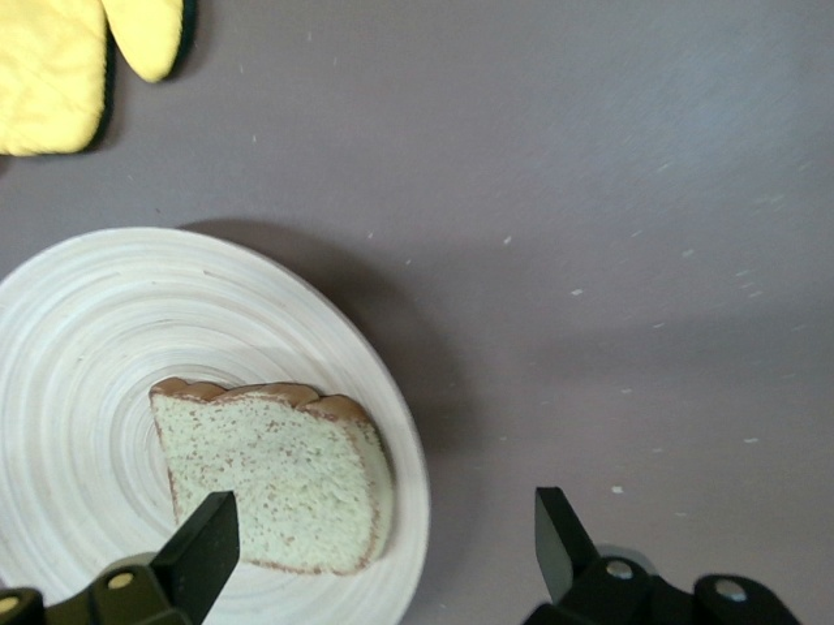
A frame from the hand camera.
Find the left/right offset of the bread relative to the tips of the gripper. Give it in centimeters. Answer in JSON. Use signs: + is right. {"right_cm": -5.3}
